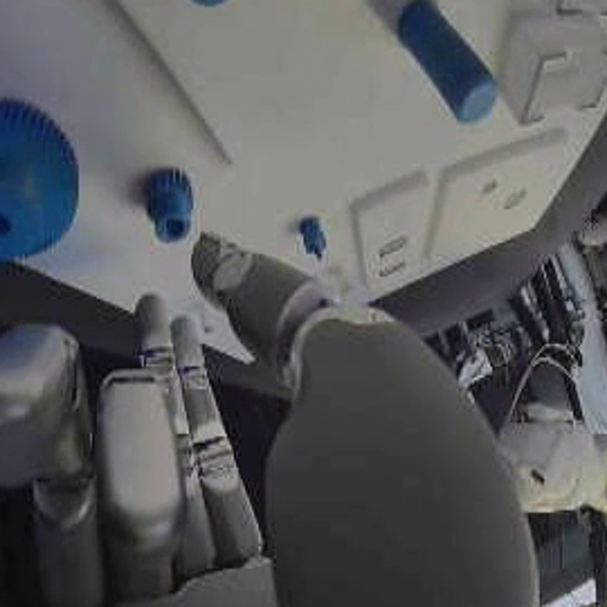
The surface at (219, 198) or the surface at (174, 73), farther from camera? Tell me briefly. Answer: The surface at (219, 198), it's more distant.
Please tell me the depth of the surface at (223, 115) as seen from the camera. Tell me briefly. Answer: Roughly 11.0cm.
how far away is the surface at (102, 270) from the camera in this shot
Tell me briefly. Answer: About 14.9cm from the camera.
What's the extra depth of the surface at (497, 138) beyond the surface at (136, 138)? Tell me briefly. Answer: The surface at (497, 138) sits 7.1cm further back.
